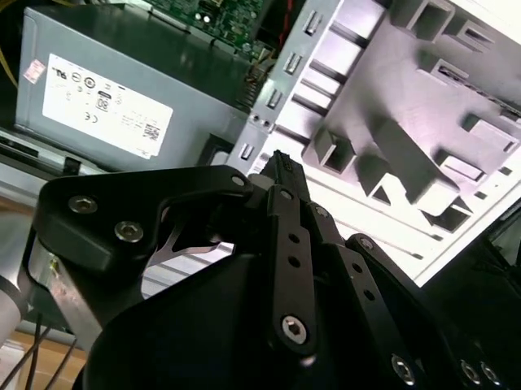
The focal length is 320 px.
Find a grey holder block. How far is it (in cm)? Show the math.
Pixel: (422, 18)
Endpoints: (391, 21), (449, 21)
Size in pixels = 449 - 391 = 58 px
True size ~ 4.9 cm
Depth = focal length * true size / size in pixels = 320 * 4.9 / 58 = 27.0 cm
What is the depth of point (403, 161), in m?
0.297
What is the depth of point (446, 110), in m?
0.347
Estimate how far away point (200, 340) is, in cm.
6.3
